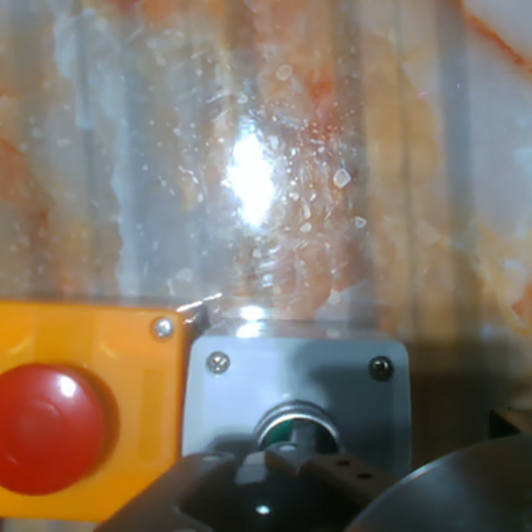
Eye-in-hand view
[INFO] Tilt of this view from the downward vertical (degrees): 1
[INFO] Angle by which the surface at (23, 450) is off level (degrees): 6
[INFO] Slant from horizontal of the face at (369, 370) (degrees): 4
